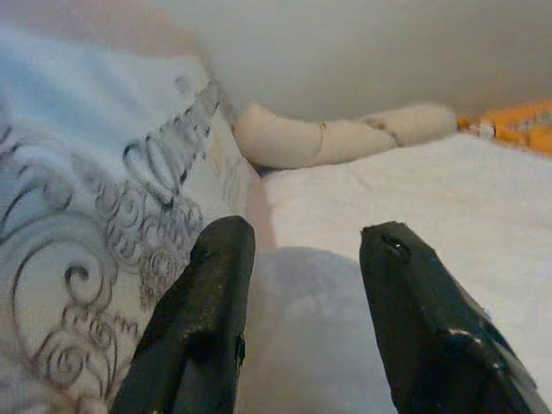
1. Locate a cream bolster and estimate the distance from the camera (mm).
(336, 139), 1069 mm
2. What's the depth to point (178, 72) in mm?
Point (178, 72) sits about 553 mm away.
